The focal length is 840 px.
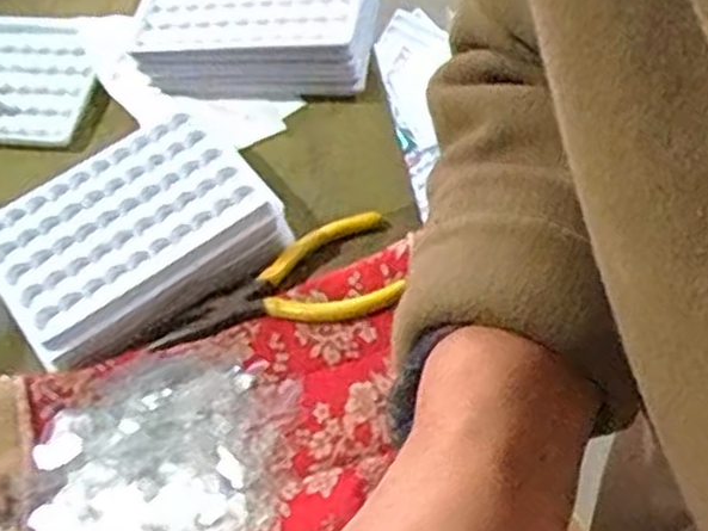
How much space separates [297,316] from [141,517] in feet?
0.36

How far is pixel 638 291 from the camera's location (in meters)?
0.20

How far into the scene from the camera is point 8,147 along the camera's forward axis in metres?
0.52

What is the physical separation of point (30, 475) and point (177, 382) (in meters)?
0.07

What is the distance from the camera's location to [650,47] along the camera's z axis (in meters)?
0.18

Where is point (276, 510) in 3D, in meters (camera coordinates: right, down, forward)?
(-0.031, 0.104, 0.359)

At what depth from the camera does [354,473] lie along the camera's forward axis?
0.36 meters

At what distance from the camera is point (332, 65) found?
481mm

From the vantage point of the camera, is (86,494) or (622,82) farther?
(86,494)

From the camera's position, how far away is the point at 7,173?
0.52 meters

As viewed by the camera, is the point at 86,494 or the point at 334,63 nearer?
the point at 86,494

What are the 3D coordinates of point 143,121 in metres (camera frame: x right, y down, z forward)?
(-0.116, -0.082, 0.525)

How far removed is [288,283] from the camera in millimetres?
433

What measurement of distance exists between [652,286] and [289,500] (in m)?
0.21

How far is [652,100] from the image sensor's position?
18.4cm

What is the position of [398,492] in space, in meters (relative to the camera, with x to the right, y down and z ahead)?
(0.012, 0.061, 0.223)

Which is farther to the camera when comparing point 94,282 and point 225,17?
point 225,17

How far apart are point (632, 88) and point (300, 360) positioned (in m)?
0.24

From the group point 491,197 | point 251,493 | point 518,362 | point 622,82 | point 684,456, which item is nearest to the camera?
point 622,82

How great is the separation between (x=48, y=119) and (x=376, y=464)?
29.2 centimetres

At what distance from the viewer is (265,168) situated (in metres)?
0.48

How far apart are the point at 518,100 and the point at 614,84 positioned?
0.379 ft

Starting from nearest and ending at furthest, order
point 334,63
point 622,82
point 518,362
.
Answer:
point 622,82, point 518,362, point 334,63
